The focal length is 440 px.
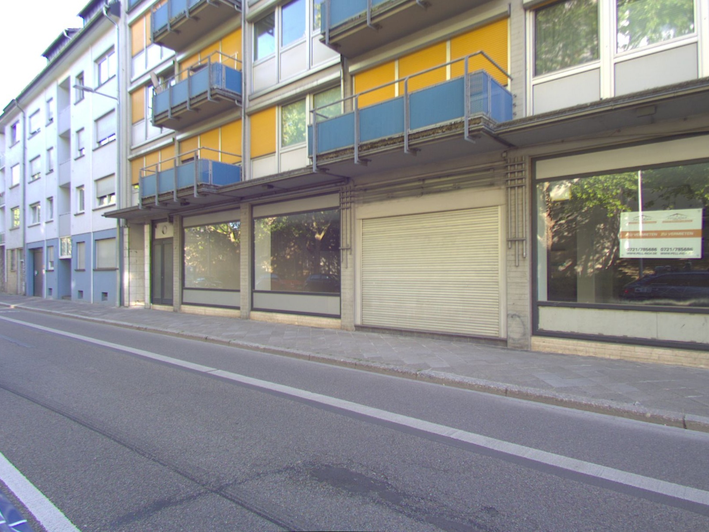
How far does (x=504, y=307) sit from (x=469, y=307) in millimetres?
682

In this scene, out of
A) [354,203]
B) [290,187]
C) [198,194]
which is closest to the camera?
[354,203]

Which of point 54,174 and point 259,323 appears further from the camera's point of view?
point 54,174

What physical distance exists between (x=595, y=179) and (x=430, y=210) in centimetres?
298

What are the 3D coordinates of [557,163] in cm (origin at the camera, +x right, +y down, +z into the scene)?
(348, -171, 777)

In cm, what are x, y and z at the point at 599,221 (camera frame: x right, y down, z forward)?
(663, -117, 1232)

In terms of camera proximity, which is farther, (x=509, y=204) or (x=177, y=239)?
(x=177, y=239)

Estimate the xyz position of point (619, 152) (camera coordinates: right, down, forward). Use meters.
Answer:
(4.17, -1.73, 7.18)

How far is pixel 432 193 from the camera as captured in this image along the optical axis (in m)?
9.24

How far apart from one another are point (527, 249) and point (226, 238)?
1213 cm

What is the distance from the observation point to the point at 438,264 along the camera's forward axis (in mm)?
9159

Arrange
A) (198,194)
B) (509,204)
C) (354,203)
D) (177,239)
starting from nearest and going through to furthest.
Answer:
(509,204) → (354,203) → (198,194) → (177,239)

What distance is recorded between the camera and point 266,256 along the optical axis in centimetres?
1342

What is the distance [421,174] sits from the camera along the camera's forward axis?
9.29 m

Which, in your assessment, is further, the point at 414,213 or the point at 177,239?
the point at 177,239

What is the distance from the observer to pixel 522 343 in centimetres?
802

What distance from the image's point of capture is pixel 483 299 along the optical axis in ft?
28.1

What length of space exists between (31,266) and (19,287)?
292 centimetres

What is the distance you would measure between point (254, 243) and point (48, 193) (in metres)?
19.3

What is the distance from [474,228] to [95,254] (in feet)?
61.5

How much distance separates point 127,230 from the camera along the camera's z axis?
1802cm

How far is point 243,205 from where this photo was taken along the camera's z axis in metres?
13.1

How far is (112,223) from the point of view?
62.2ft
